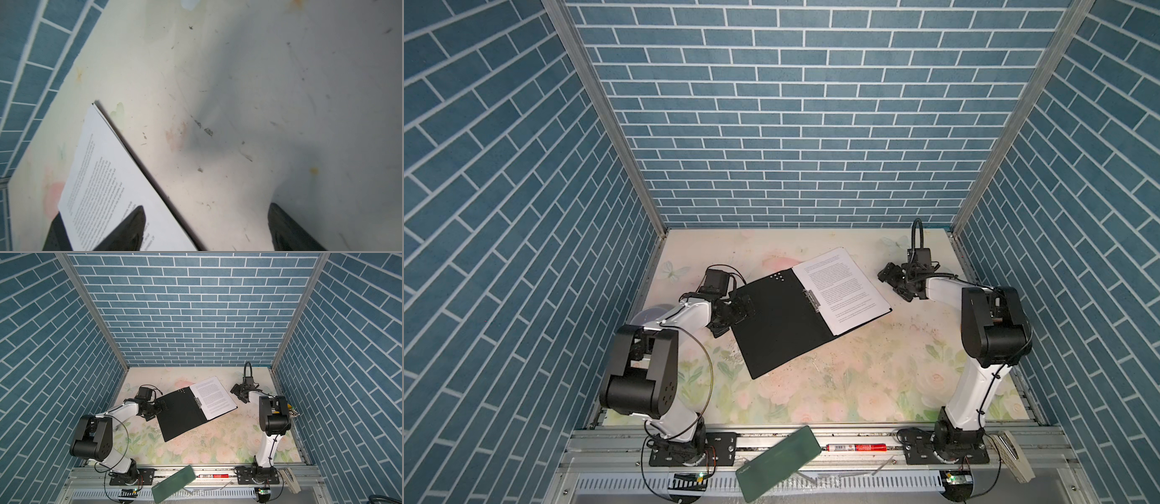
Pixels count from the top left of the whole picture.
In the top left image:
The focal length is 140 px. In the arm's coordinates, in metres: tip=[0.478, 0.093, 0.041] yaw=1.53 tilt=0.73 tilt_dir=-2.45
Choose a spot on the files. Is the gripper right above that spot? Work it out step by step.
Files: pixel (102, 173)
Spot straight below the gripper: (217, 197)
Error right in the picture ≈ -0.175 m
Error up in the picture ≈ -0.001 m
Picture right, in the arm's axes = (cos(yaw), sin(yaw)) = (cos(1.53), sin(1.53)) = (0.041, 0.999)
Picture up, in the arm's axes = (-sin(yaw), cos(yaw)) = (-0.999, 0.041)
Move = error right × picture right + error up × picture up = -0.175 × (0.041, 0.999) + (-0.001) × (-0.999, 0.041) = (-0.006, -0.175) m
Goal = tip + move = (0.478, 0.093) + (-0.006, -0.175) = (0.472, -0.082) m
Distance to move = √((-0.006)² + (-0.175)²) = 0.175 m
Lined up (within 0.02 m)? 0.175 ≥ 0.02, so no
